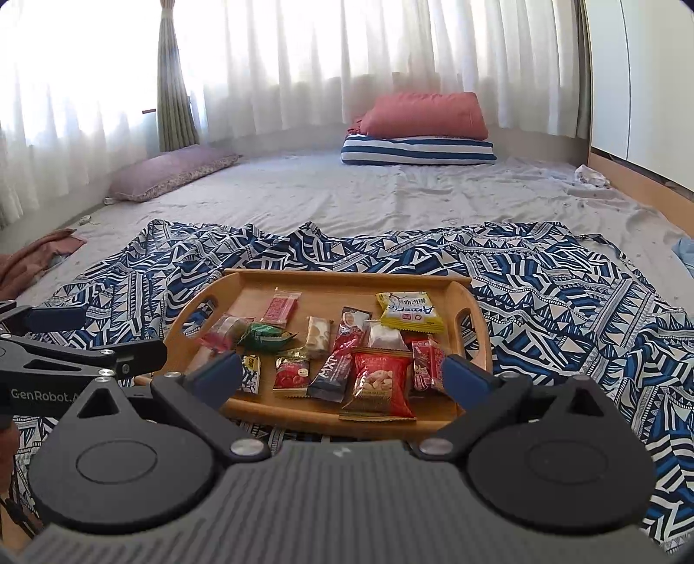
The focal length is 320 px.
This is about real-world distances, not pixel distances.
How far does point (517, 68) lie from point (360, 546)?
5.940 feet

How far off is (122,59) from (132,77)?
0.132 meters

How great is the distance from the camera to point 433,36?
1236 millimetres

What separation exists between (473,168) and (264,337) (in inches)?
42.66

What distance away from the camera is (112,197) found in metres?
1.261

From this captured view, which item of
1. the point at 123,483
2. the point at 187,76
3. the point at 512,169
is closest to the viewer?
the point at 123,483

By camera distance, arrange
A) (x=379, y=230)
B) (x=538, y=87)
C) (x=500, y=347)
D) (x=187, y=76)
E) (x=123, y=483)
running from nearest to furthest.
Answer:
1. (x=123, y=483)
2. (x=500, y=347)
3. (x=379, y=230)
4. (x=538, y=87)
5. (x=187, y=76)

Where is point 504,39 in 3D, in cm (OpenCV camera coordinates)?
(79.6, -117.8, 113.3)

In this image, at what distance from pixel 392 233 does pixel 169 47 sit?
1.750 meters

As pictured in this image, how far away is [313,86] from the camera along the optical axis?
1467 millimetres

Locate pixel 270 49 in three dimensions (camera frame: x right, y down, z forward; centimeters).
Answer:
(-38.6, -120.9, 137.5)

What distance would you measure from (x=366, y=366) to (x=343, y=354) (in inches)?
1.90

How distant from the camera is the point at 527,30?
106.6 centimetres

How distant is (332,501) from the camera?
4.3cm

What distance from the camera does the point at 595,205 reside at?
73.9 centimetres

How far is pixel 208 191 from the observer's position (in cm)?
109.8

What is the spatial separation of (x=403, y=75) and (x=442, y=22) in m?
0.372

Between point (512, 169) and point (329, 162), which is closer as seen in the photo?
point (512, 169)

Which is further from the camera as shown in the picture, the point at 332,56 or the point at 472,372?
the point at 332,56

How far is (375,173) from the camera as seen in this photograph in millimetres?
1106

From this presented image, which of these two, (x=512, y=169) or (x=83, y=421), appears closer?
(x=83, y=421)

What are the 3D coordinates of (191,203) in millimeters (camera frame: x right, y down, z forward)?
(-519, -251, 1001)

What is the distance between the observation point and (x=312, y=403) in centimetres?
29.2
